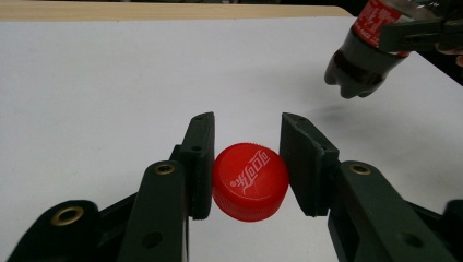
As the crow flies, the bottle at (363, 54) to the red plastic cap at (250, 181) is 0.225 meters.
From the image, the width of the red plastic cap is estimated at 0.029 meters.
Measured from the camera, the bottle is 0.245 meters away.
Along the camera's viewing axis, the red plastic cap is 0.089 meters out.
